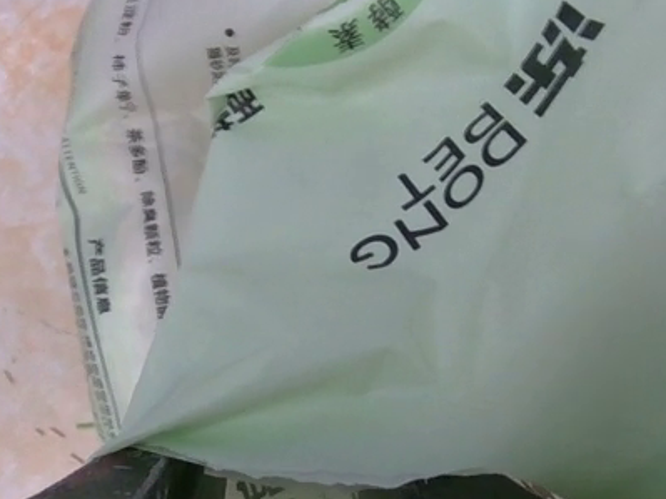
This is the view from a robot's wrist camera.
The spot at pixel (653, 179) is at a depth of 10 cm.
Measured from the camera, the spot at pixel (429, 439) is 10 cm away.
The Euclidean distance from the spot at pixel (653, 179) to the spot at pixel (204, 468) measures 8 cm.
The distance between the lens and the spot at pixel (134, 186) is 16 cm.
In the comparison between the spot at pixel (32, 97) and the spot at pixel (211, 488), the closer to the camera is the spot at pixel (211, 488).
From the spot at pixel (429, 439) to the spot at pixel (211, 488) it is 4 cm.
